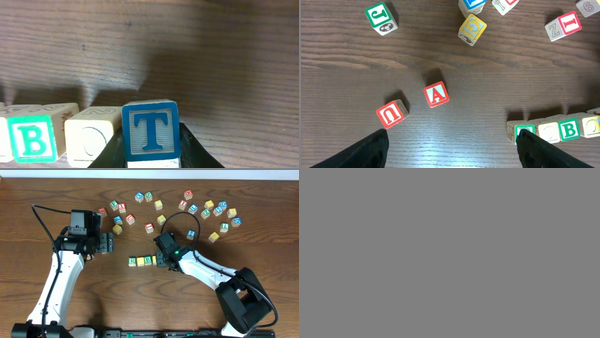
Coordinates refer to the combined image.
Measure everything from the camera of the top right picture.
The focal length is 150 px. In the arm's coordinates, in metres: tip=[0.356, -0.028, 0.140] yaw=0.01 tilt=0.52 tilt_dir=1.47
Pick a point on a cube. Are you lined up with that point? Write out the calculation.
Cube: pixel (436, 94)
Spot straight below the gripper: (444, 110)
Error right in the picture ≈ -0.014 m
Error up in the picture ≈ 0.026 m
Picture right, in the arm's axes = (cos(yaw), sin(yaw)) = (cos(0.01), sin(0.01)) = (1.000, 0.010)
Picture up, in the arm's axes = (-sin(yaw), cos(yaw)) = (-0.010, 1.000)
Move = error right · picture right + error up · picture up = -0.014 · (1.000, 0.010) + 0.026 · (-0.010, 1.000) = (-0.014, 0.026) m
Goal = tip + move = (0.356, -0.028) + (-0.014, 0.026) = (0.342, -0.002) m
Distance to move = √((-0.014)² + 0.026²) = 0.030 m
Lined up (within 0.02 m)? 0.030 ≥ 0.02, so no
